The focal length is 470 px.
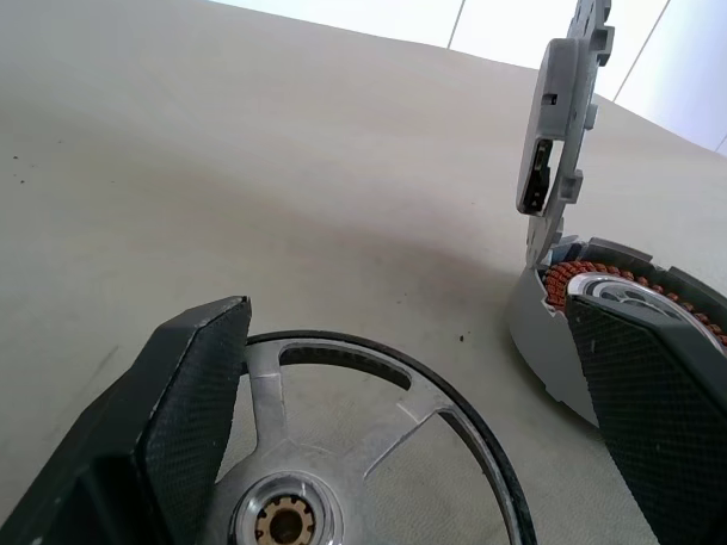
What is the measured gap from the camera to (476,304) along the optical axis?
200mm

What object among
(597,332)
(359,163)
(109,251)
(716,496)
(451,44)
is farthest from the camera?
(451,44)

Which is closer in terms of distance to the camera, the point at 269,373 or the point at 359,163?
the point at 269,373

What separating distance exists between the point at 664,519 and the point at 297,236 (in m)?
0.17

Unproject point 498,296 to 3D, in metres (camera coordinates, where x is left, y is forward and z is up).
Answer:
(-0.059, 0.209, -0.011)

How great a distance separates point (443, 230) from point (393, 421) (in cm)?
15.7

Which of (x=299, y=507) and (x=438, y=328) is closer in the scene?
(x=299, y=507)

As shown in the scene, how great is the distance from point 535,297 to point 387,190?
0.402 feet

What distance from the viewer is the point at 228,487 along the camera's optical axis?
82mm

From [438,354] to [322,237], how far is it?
0.255ft

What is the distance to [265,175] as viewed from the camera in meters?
0.25

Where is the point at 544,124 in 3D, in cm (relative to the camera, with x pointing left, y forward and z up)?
(-5.7, 14.8, 4.7)

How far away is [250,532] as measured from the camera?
0.08 metres

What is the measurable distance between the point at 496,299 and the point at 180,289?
0.13 m

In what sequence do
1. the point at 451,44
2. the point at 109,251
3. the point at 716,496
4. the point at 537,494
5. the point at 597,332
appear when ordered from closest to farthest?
the point at 716,496 → the point at 597,332 → the point at 537,494 → the point at 109,251 → the point at 451,44

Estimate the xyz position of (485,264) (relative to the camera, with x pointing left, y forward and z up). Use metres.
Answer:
(-0.058, 0.227, 0.004)

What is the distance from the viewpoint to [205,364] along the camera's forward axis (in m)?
0.07

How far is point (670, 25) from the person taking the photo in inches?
30.51

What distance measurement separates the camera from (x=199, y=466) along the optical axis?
7.2 centimetres

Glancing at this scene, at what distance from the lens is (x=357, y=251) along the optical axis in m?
0.21

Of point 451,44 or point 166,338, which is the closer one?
point 166,338

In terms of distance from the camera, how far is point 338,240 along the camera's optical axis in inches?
8.46

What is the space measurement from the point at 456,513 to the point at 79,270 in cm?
14.3
